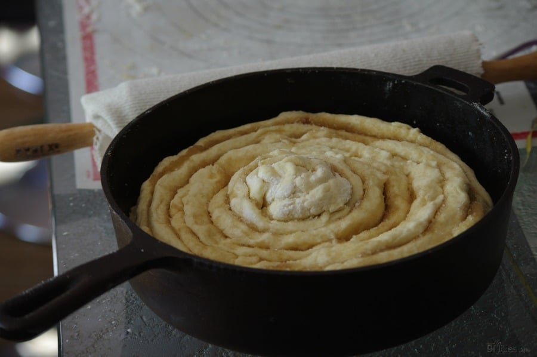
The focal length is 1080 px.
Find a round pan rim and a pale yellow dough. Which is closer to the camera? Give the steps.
Round pan rim: pixel (315, 273), depth ~ 60.9 cm
Pale yellow dough: pixel (310, 195), depth ~ 70.7 cm
Comparison: 60.9 < 70.7
Closer: round pan rim
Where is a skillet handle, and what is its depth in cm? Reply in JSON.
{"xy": [457, 83], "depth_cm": 79.9}
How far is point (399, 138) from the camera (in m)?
0.794
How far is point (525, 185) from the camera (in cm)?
84.3
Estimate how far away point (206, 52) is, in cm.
107.4
